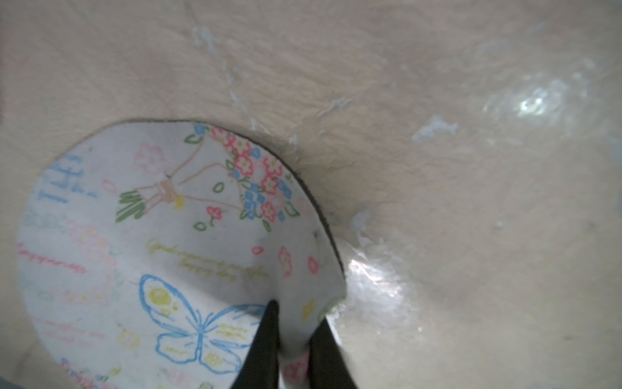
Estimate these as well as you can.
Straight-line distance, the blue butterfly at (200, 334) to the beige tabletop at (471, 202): 11.9 centimetres.
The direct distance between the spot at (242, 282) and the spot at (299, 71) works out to 7.4 centimetres.
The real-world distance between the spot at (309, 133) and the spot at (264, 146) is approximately 1.5 centimetres.
